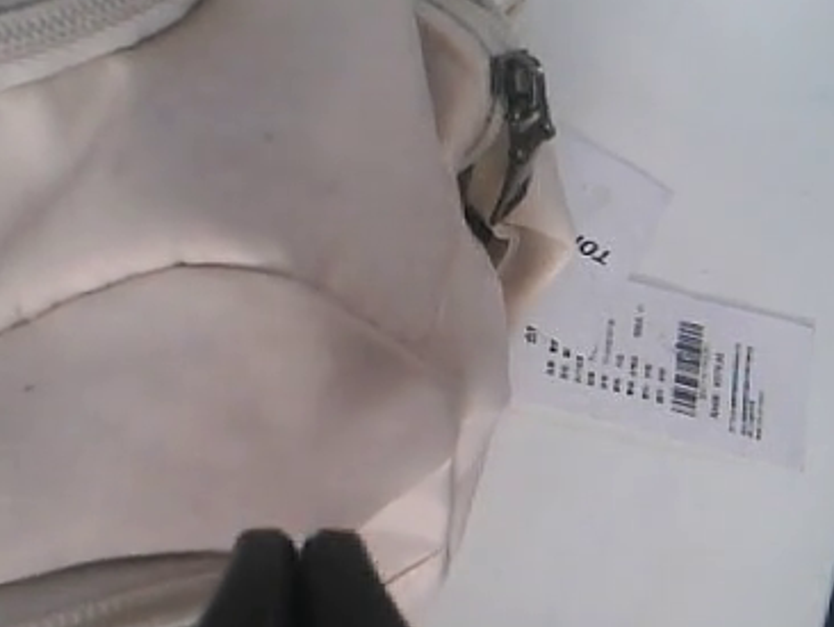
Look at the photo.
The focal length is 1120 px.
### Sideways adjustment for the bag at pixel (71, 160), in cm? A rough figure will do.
Maybe 3 cm to the left.

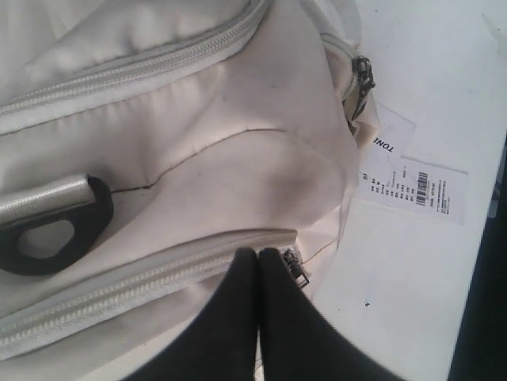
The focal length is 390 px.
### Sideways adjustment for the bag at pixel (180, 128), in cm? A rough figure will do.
Maybe 3 cm to the left.

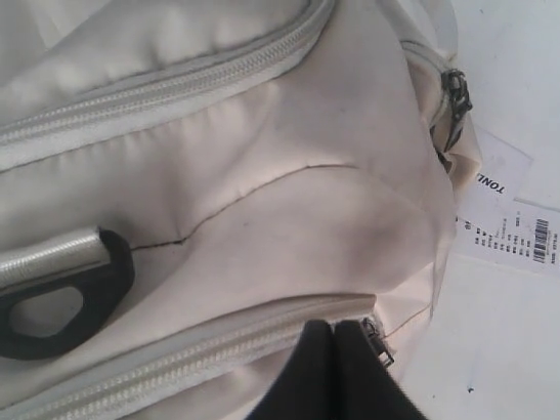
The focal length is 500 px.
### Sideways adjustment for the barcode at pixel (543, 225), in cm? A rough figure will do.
Maybe 15 cm to the right.

